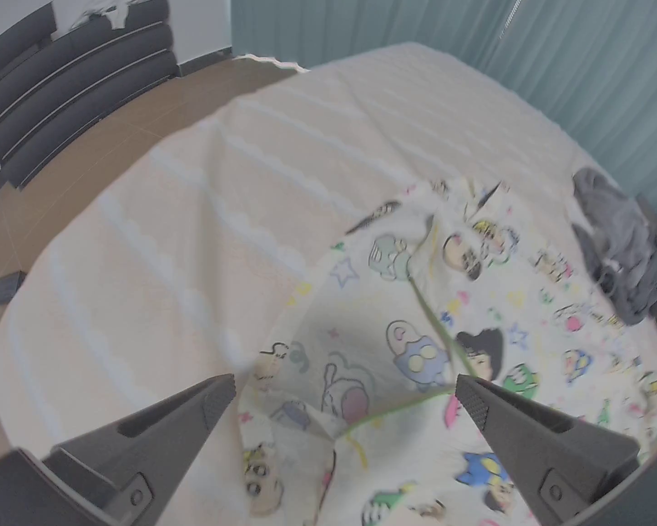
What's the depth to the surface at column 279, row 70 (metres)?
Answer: 1.325 m
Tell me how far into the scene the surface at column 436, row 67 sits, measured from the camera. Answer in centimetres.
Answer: 55.2 cm
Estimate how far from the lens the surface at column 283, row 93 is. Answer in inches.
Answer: 12.4 in
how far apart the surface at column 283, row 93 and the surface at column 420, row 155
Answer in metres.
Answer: 0.229 m
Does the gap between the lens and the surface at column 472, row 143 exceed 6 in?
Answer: yes
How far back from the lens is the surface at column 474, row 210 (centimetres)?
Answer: 24.3 cm
